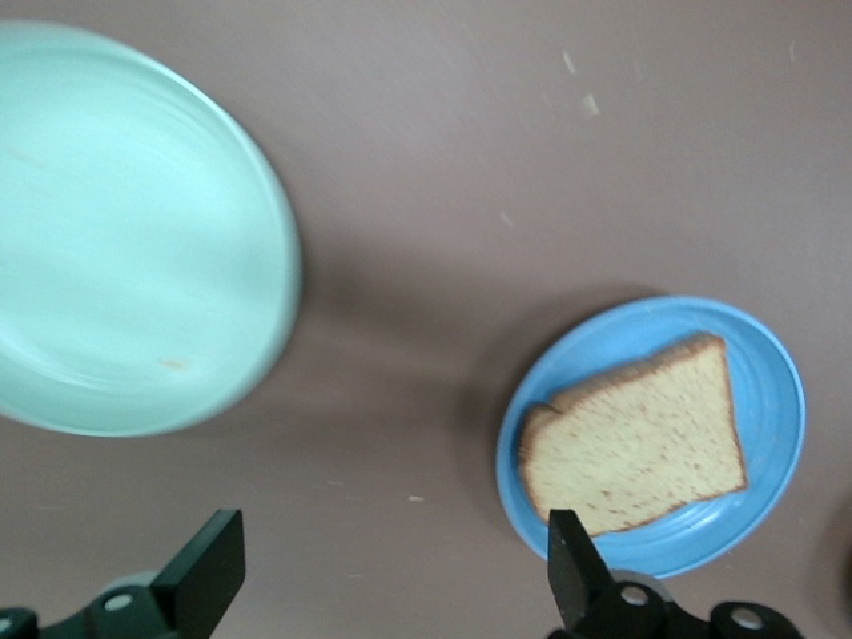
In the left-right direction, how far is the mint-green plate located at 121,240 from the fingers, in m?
0.153 metres left.
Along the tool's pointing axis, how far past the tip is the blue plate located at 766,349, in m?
0.149 metres.
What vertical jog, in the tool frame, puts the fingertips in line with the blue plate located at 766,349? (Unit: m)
0.035 metres up.
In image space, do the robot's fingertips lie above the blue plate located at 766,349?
No.
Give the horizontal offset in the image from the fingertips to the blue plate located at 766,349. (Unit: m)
0.213 metres right.
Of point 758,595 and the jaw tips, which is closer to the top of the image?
The jaw tips.
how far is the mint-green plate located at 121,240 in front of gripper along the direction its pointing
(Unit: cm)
11.5 centimetres.
